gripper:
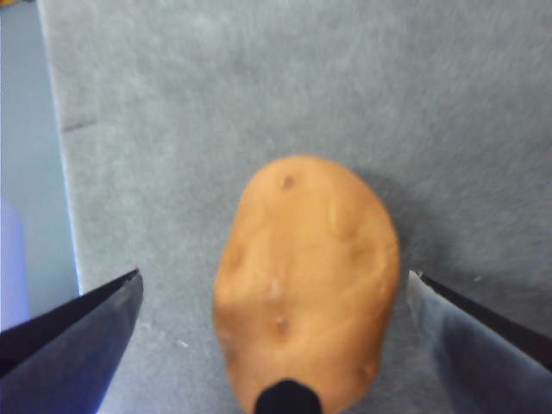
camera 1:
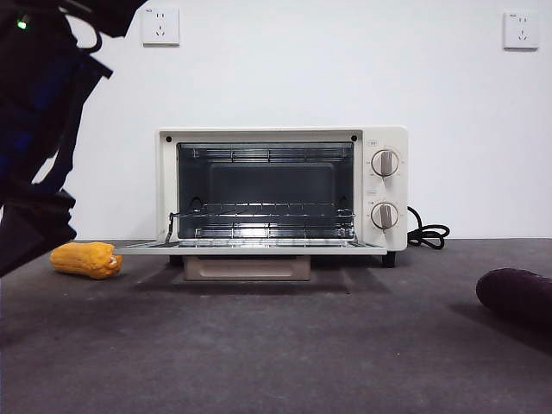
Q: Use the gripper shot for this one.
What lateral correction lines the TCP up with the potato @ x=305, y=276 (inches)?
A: Right: 0.3 in
